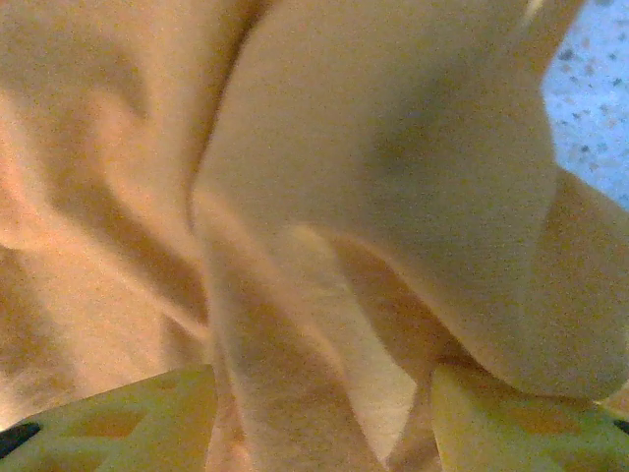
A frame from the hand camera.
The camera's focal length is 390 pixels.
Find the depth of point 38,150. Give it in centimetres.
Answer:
I'd estimate 10.0 centimetres.
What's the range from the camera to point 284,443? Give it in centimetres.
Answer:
Its depth is about 10.9 centimetres.
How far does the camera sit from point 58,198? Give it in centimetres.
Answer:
Roughly 10.4 centimetres.
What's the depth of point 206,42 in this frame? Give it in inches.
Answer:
Maybe 3.6 inches.
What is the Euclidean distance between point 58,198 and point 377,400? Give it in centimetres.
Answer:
I get 10.0 centimetres.
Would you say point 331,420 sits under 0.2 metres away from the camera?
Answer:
Yes
